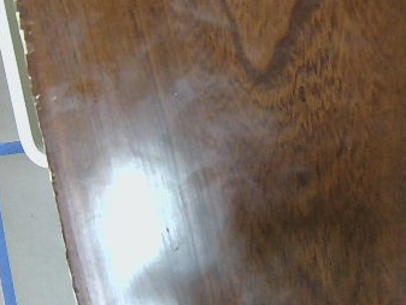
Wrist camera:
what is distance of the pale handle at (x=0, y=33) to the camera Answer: 31.0 centimetres
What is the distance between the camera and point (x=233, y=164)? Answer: 24.1 centimetres
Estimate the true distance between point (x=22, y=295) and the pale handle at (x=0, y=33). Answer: 25.8 centimetres
